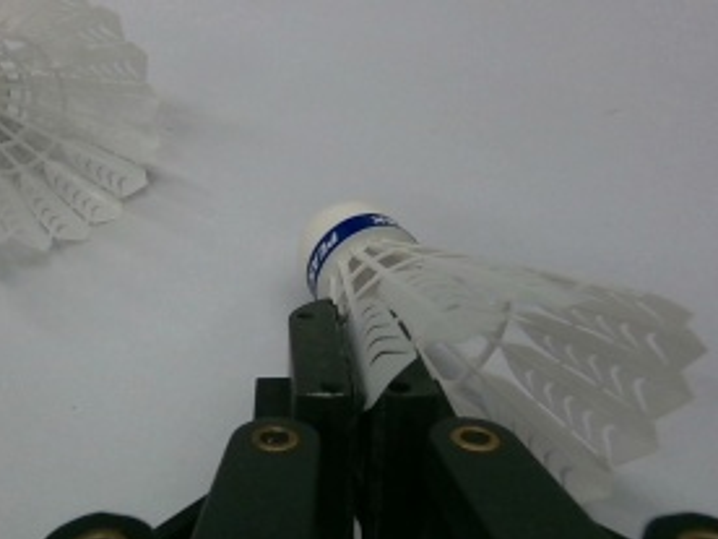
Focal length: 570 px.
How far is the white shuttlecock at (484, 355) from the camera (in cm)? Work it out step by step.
Real span ≈ 6.2 cm
Edge pixels: (338, 309), (666, 412)
Apparent span = √((666 − 338)² + (412 − 309)²) = 344 px
Depth = focal length × real span / apparent span = 570 × 6.2 / 344 = 10.3 cm
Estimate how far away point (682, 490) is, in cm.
11.0
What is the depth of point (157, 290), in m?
0.150
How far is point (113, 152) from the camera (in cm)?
17.9
